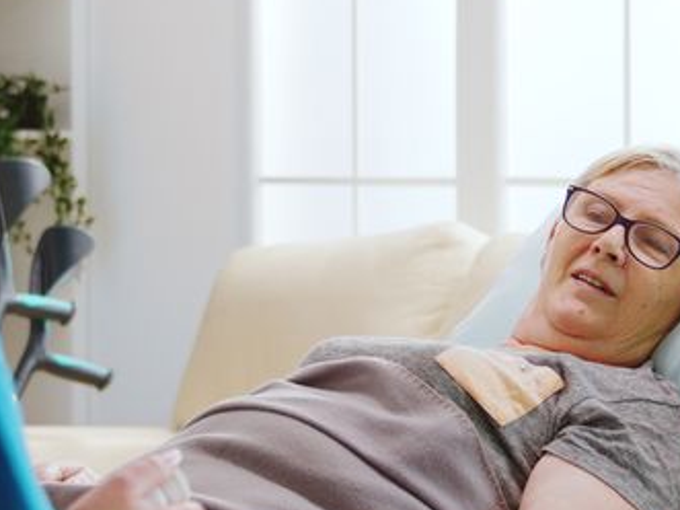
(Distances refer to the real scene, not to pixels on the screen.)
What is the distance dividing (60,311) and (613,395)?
1.68m

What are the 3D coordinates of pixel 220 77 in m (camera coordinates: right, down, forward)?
(-0.27, -0.40, 4.35)

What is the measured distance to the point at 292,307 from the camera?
3.46 meters

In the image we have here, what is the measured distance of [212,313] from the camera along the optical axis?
362 centimetres

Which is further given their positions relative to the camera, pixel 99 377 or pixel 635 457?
pixel 99 377

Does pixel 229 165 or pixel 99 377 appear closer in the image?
pixel 99 377

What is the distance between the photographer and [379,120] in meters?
4.04

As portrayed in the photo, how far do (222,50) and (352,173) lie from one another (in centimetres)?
46

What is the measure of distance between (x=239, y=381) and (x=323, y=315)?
233 millimetres

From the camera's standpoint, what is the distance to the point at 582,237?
2.20 m

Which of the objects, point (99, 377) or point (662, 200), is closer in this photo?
point (662, 200)

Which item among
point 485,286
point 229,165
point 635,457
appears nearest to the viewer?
point 635,457

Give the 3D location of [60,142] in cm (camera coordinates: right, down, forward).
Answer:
(-67, -27, 462)

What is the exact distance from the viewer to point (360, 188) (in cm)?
411

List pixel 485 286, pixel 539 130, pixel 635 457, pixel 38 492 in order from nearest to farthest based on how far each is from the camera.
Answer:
pixel 38 492 < pixel 635 457 < pixel 485 286 < pixel 539 130

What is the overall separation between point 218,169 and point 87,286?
0.57 meters

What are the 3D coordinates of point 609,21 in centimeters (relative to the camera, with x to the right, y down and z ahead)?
(49, -42, 348)

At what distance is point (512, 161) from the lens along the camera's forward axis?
3.71 m

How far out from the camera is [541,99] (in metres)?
3.64

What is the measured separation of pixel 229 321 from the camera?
357 cm

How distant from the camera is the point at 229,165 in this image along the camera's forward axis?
434 cm

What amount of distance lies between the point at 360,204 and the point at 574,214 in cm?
190

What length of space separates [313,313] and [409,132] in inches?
26.6
